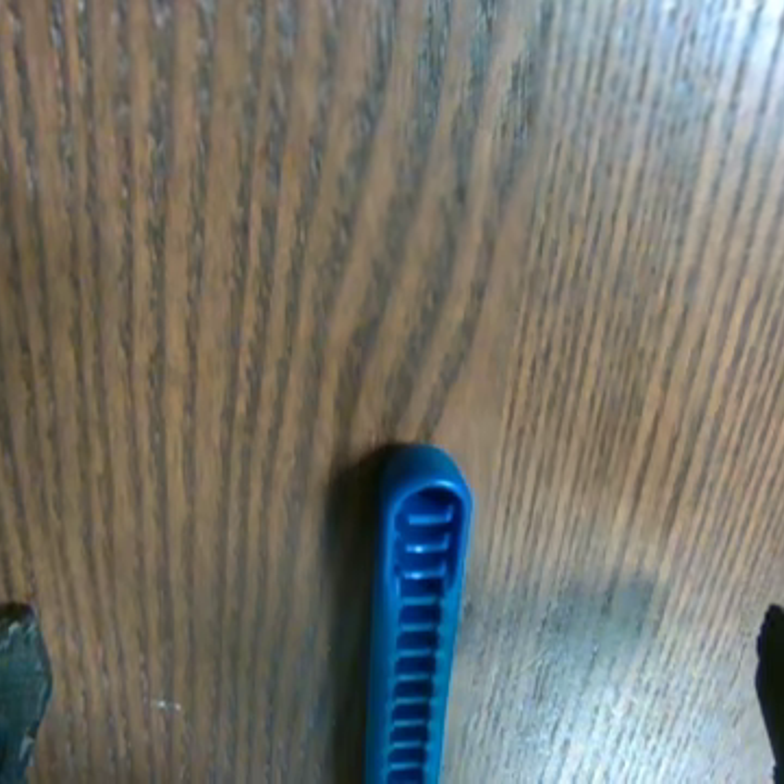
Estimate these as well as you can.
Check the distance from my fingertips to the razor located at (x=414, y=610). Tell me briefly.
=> roughly 7 millimetres
